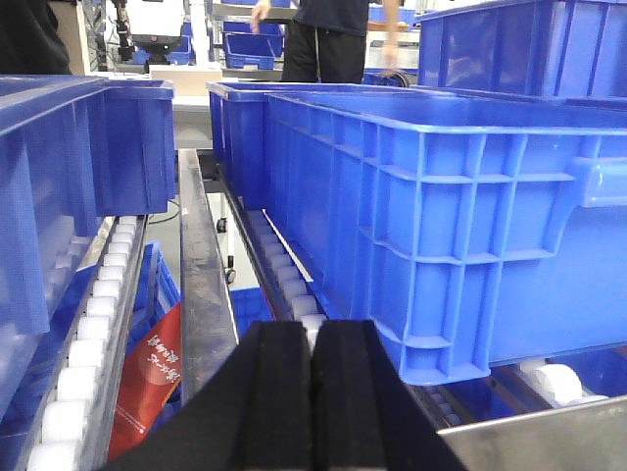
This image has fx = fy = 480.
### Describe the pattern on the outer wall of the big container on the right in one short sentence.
It has raised ribs that cross to form a grid.

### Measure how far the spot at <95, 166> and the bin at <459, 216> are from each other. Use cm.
46.4

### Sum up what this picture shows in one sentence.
Blue plastic bins sit around roller conveyor tracks, with a dark two-pronged part in the foreground and people partly visible behind.

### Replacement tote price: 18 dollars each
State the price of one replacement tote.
18 dollars

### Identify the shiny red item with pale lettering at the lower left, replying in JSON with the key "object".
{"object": "red plastic package"}

